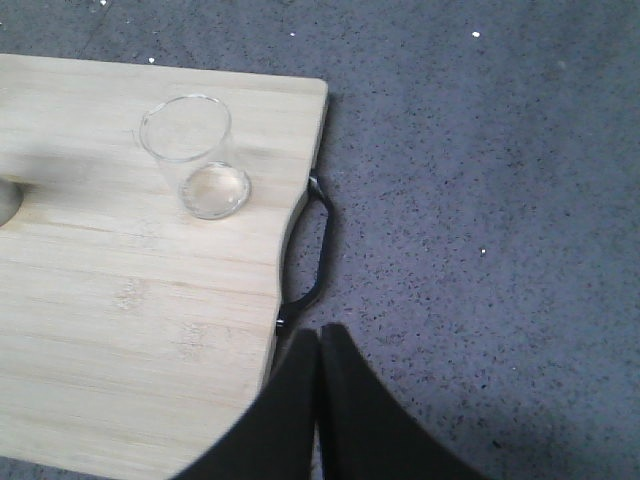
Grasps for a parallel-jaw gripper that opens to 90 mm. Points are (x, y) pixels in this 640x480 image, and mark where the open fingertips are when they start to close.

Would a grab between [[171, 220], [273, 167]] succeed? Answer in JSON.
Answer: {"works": false, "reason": "slips"}

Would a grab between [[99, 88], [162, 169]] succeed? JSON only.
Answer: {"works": false, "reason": "finger_hits_object"}

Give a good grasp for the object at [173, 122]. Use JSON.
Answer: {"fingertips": [[137, 180], [257, 142]]}

